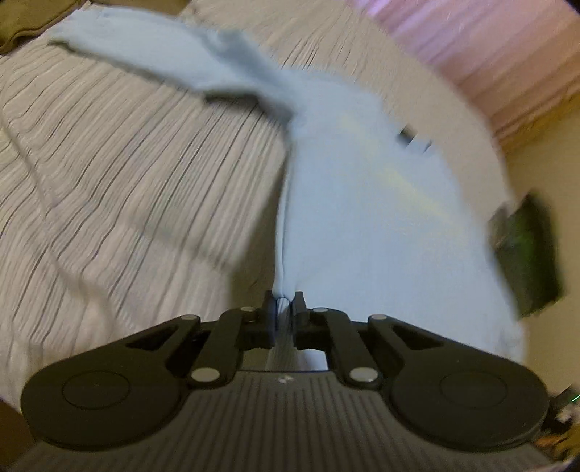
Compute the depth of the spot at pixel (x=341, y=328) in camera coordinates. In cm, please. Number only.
9

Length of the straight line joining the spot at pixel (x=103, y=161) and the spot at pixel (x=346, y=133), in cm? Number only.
24

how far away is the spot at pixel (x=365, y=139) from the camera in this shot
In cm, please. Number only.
29

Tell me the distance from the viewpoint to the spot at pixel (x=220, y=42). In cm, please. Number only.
22

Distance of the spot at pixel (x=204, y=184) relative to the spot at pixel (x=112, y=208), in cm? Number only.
7

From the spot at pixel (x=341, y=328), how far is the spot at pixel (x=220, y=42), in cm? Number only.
28

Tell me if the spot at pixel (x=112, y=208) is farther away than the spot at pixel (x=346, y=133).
nope

